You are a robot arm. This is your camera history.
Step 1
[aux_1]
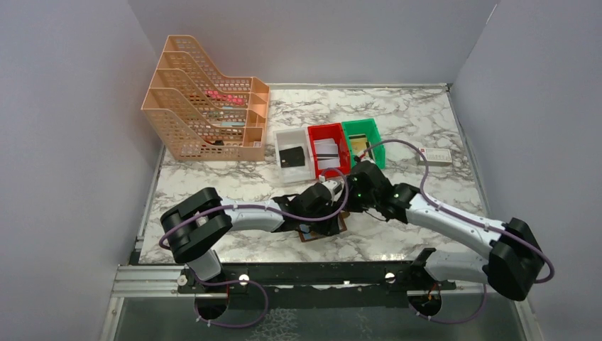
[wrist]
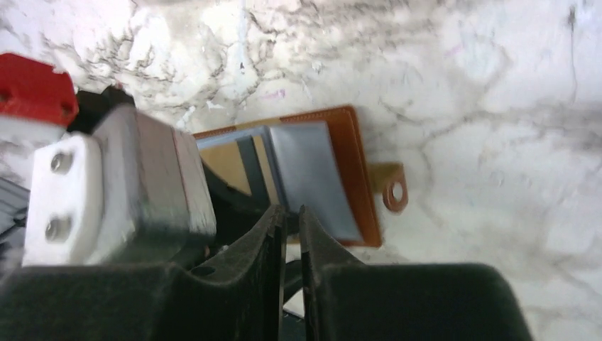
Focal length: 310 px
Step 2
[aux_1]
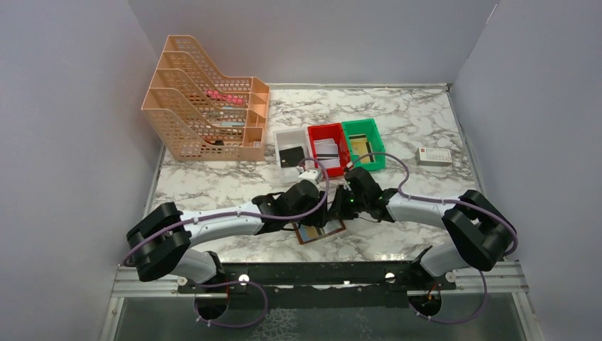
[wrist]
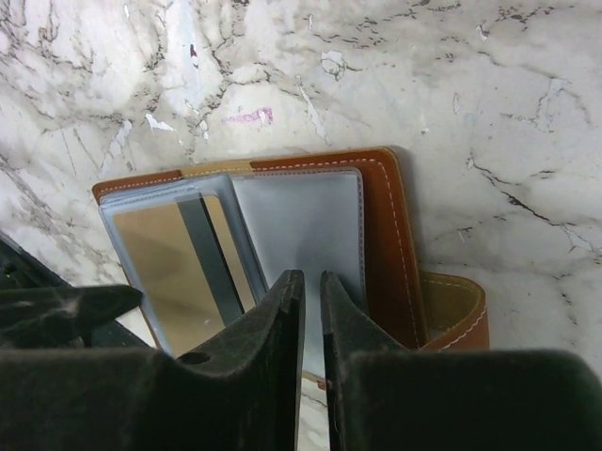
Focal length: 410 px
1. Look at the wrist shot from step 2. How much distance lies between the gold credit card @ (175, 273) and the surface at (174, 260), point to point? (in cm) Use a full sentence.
The direct distance between the gold credit card @ (175, 273) and the surface at (174, 260) works out to 0.6 centimeters.
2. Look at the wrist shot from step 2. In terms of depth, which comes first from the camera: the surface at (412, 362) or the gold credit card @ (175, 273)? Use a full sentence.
In the comparison between the surface at (412, 362) and the gold credit card @ (175, 273), the closer to the camera is the surface at (412, 362).
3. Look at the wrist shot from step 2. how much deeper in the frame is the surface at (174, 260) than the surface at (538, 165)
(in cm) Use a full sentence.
Relative to the surface at (538, 165), the surface at (174, 260) is further back by 8.1 centimeters.
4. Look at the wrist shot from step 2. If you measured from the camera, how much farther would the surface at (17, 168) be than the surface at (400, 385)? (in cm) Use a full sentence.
With the surface at (400, 385) set to zero depth, the surface at (17, 168) sits at 28.7 centimeters.
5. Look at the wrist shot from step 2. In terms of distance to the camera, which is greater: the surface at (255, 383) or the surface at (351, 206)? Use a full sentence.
Of the surface at (255, 383) and the surface at (351, 206), the one sitting further away is the surface at (351, 206).
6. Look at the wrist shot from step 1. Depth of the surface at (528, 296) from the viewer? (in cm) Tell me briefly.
The surface at (528, 296) is at a depth of 18.7 centimeters.
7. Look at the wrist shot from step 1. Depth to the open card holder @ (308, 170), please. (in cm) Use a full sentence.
Looking through the camera, the open card holder @ (308, 170) is about 21.9 centimeters away.
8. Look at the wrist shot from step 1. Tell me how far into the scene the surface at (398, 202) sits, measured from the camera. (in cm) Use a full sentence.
From where the picture was taken, the surface at (398, 202) is about 20.4 centimeters away.
